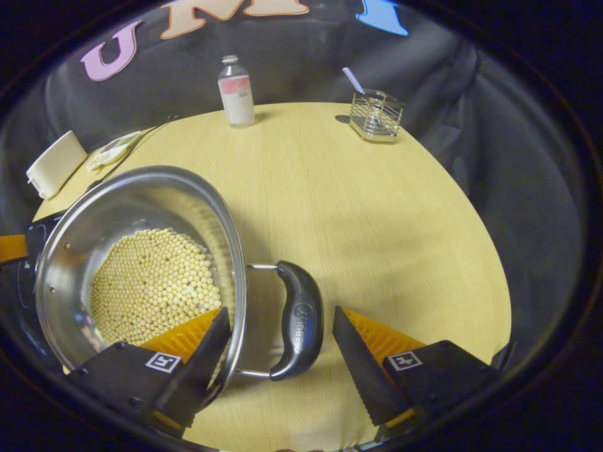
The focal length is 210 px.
Estimate the distance between the camera and pixel (x=294, y=369).
Answer:
8.8 centimeters.
Is pixel (x=231, y=350) more than 18 centimeters from where the picture was taken?
Answer:
No.
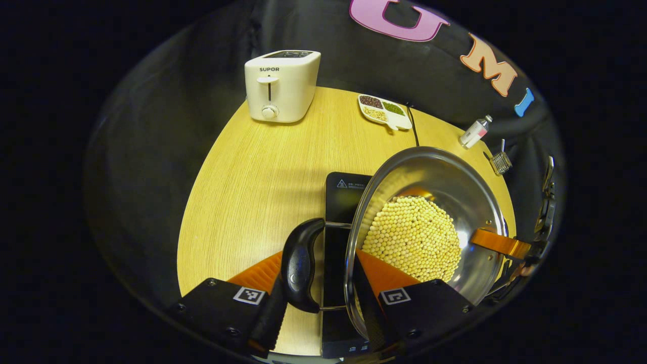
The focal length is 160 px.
Estimate the distance between the camera and pixel (x=393, y=84).
Answer:
41.7 centimeters.
Is pixel (x=345, y=115) more than 24 centimeters from where the picture was taken?
Answer:
Yes.
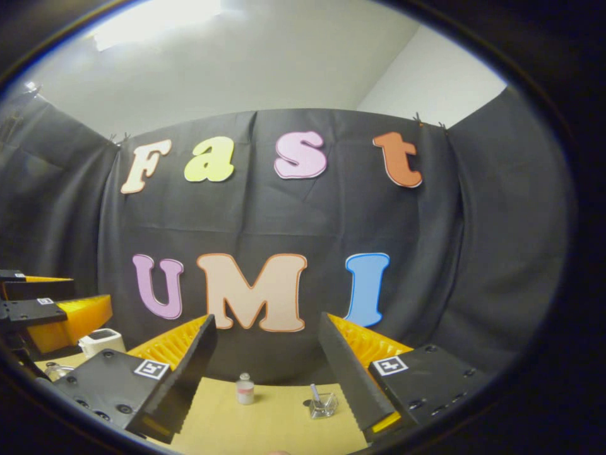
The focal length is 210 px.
Estimate the distance between the camera and pixel (x=302, y=166).
Answer:
83.4 centimeters.
Is pixel (x=287, y=325) more than 80 centimeters from where the picture was taken?
Answer:
No.
